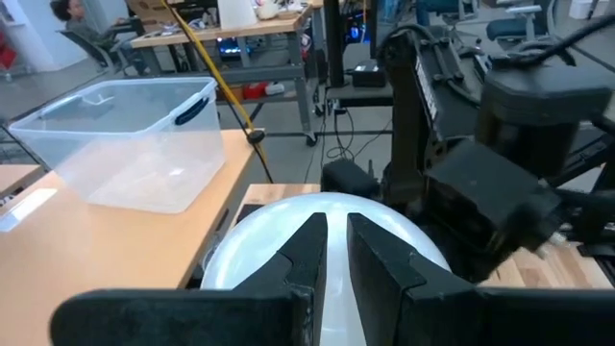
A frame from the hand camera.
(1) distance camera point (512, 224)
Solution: 15.8 centimetres.
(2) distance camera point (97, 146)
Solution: 74.0 centimetres.
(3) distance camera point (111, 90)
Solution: 100.5 centimetres.
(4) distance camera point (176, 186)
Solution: 81.7 centimetres.
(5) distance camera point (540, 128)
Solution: 18.4 centimetres.
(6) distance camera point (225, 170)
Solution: 101.5 centimetres.
